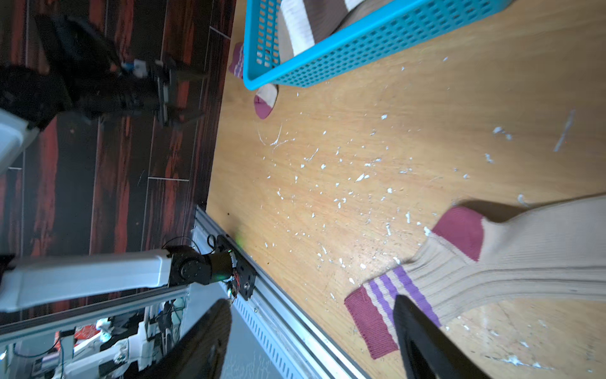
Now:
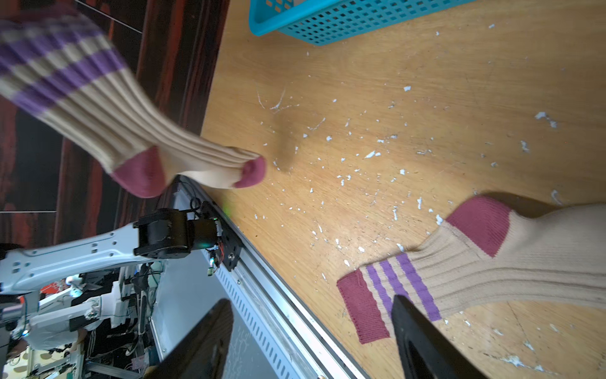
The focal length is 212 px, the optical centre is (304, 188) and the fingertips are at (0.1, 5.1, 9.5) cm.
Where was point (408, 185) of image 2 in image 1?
[396, 202]
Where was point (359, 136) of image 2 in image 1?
[349, 162]
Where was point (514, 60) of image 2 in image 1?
[467, 86]
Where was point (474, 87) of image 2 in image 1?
[439, 110]
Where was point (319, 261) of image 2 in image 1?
[326, 282]
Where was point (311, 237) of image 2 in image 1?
[317, 259]
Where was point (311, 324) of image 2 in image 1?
[326, 345]
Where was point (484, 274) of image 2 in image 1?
[472, 279]
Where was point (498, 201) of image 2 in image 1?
[472, 209]
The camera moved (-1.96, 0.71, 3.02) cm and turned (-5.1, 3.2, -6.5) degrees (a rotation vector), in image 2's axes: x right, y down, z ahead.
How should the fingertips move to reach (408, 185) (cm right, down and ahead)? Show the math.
Match in image 1: (396, 202)
Lens distortion: small
With the camera's turn undone = (396, 202) rotated by (5.1, -3.2, 6.5) degrees = (381, 192)
Parallax in x = 381 - 408 = -27 px
Pixels from centre = 381 - 304 = 77 px
Depth = (focal length · move right - pixels from centre · move ahead) / parallax = (212 · (-1.96) - 77 · 3.02) / (-27) = (-415.52 - 232.54) / (-27) = -648.06 / (-27) = 24.0 cm
Right of the camera = (x - centre x) · depth / focal length = (408 - 304) · 24.0 / 212 = 11.8 cm
Down from the camera = (y - centre y) · depth / focal length = (185 - 188) · 24.0 / 212 = -0.3 cm
From the fingertips = (right, down, depth) - fingertips = (11.8, -0.3, 24.0) - (0.1, 5.1, 9.5) = (11.7, -5.4, 14.5) cm
Between the fingers? no
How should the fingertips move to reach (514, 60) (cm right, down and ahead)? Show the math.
Match in image 1: (467, 86)
Lens distortion: small
With the camera's turn undone = (467, 86) rotated by (5.1, -3.2, 6.5) degrees = (467, 86)
Parallax in x = 467 - 514 = -47 px
Pixels from centre = 467 - 304 = 163 px
Depth = (focal length · move right - pixels from centre · move ahead) / parallax = (212 · (-1.96) - 163 · 3.02) / (-47) = (-415.52 - 492.26) / (-47) = -907.78 / (-47) = 19.3 cm
Right of the camera ≈ 19.2 cm
Down from the camera ≈ -10.9 cm
From the fingertips = (right, down, depth) - fingertips = (19.2, -10.9, 19.3) - (0.1, 5.1, 9.5) = (19.1, -16.0, 9.8) cm
Between the fingers? no
